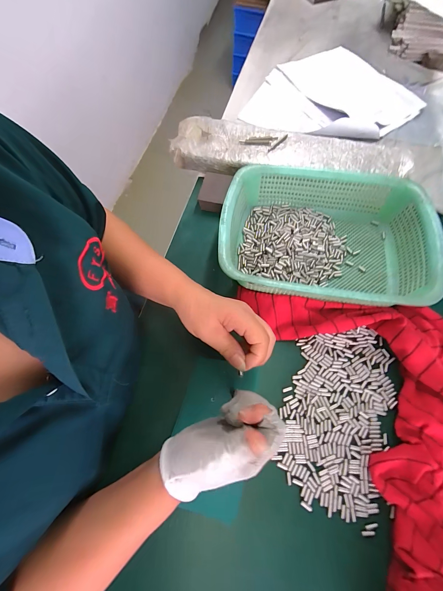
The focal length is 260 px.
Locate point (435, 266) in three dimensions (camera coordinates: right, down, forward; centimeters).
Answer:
(28.1, -3.8, 34.7)

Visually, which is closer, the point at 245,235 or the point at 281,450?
the point at 281,450

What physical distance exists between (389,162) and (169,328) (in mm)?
498

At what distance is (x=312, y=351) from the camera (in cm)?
38.0

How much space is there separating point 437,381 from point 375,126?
51.8 centimetres

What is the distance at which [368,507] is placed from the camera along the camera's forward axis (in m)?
0.307

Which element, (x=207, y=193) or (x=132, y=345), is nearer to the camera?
(x=132, y=345)

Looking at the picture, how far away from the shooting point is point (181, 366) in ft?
1.200

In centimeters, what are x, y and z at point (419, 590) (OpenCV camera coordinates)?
(19.0, 28.3, 25.3)

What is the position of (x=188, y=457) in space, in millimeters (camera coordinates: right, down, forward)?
(-29, 143, 233)

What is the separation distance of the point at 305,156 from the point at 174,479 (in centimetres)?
53.7

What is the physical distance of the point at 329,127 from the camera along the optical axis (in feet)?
1.755

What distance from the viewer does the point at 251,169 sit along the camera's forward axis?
1.418 ft

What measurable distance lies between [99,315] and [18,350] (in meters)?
0.063

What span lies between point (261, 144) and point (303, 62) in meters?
0.386

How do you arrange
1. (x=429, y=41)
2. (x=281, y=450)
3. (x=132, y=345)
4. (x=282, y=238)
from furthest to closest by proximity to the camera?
(x=429, y=41) → (x=282, y=238) → (x=281, y=450) → (x=132, y=345)

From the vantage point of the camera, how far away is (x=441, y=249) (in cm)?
34.8

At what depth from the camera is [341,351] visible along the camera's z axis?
1.250 ft

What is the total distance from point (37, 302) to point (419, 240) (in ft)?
1.568

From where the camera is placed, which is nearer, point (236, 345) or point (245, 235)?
point (236, 345)

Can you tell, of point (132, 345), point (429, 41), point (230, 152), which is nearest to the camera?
point (132, 345)

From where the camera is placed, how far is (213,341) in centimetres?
30.1

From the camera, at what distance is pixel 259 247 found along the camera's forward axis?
1.402ft
